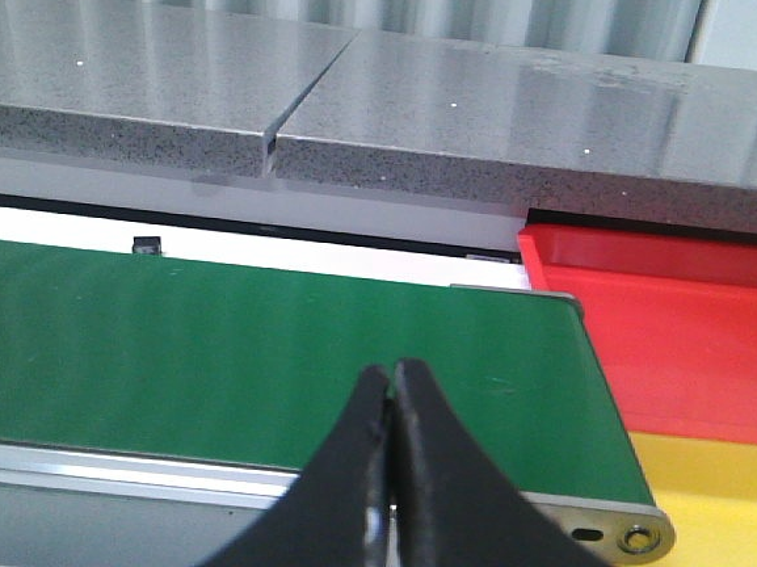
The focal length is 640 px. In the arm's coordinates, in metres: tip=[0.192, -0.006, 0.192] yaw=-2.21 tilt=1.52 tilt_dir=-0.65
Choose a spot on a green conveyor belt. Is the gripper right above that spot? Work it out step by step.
Green conveyor belt: at (159, 356)
Going straight down, the gripper lands: below the image
Error right in the image ≈ -0.106 m
Error up in the image ≈ 0.157 m
Image right, in the arm's axes = (cos(yaw), sin(yaw)) = (cos(-2.21), sin(-2.21)) = (-0.597, -0.803)
Image up, in the arm's axes = (-sin(yaw), cos(yaw)) = (0.803, -0.597)
Move = error right × image right + error up × image up = -0.106 × (-0.597, -0.803) + 0.157 × (0.803, -0.597) = (0.189, -0.009) m
New position = tip + move = (0.192, -0.006) + (0.189, -0.009) = (0.381, -0.015) m
Distance to move = √(0.189² + (-0.009)²) = 0.189 m
Lined up (within 0.02 m)? 0.189 ≥ 0.02, so no
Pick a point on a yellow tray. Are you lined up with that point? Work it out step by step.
Yellow tray: at (736, 500)
Going straight down, the gripper lands: below the image
Error right in the image ≈ 0.184 m
Error up in the image ≈ 0.161 m
Image right, in the arm's axes = (cos(yaw), sin(yaw)) = (cos(-2.21), sin(-2.21)) = (-0.597, -0.803)
Image up, in the arm's axes = (-sin(yaw), cos(yaw)) = (0.803, -0.597)
Move = error right × image right + error up × image up = 0.184 × (-0.597, -0.803) + 0.161 × (0.803, -0.597) = (0.019, -0.244) m
New position = tip + move = (0.192, -0.006) + (0.019, -0.244) = (0.211, -0.250) m
Distance to move = √(0.019² + (-0.244)²) = 0.245 m
Lined up (within 0.02 m)? 0.245 ≥ 0.02, so no
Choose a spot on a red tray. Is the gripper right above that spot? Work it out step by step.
Red tray: at (701, 324)
Going straight down, the gripper lands: below the image
Error right in the image ≈ 0.240 m
Error up in the image ≈ 0.332 m
Image right, in the arm's axes = (cos(yaw), sin(yaw)) = (cos(-2.21), sin(-2.21)) = (-0.597, -0.803)
Image up, in the arm's axes = (-sin(yaw), cos(yaw)) = (0.803, -0.597)
Move = error right × image right + error up × image up = 0.240 × (-0.597, -0.803) + 0.332 × (0.803, -0.597) = (0.123, -0.391) m
New position = tip + move = (0.192, -0.006) + (0.123, -0.391) = (0.315, -0.397) m
Distance to move = √(0.123² + (-0.391)²) = 0.410 m
Lined up (within 0.02 m)? 0.410 ≥ 0.02, so no
